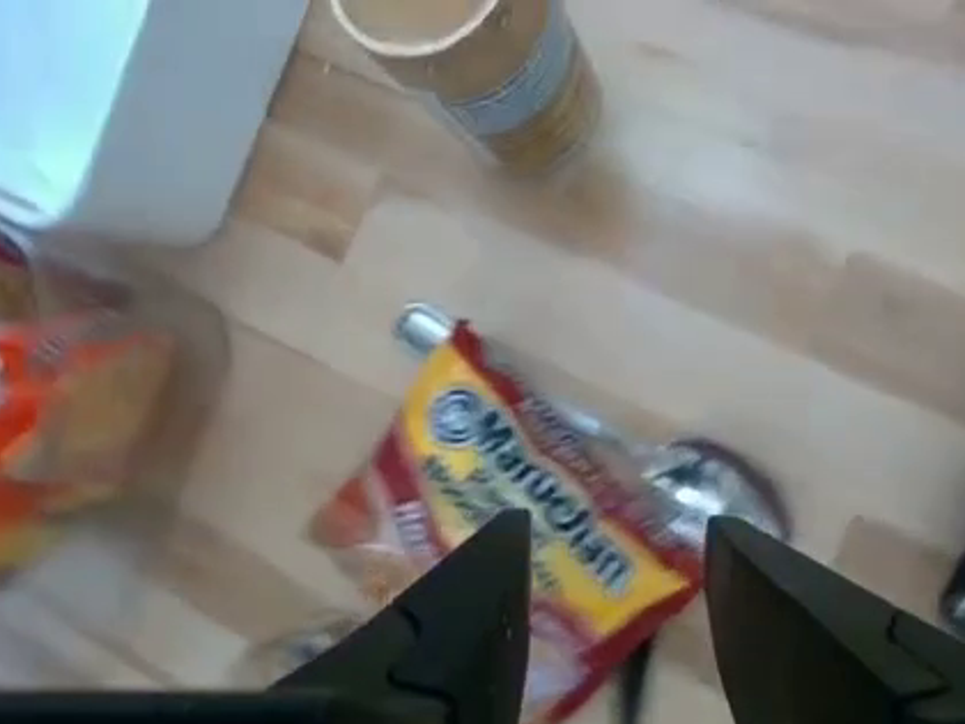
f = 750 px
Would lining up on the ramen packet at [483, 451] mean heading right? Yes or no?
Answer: No.
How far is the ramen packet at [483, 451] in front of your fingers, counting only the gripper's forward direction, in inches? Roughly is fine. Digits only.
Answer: 6
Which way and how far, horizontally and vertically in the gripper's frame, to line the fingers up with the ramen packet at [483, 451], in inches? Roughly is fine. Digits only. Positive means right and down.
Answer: (-1, 2)
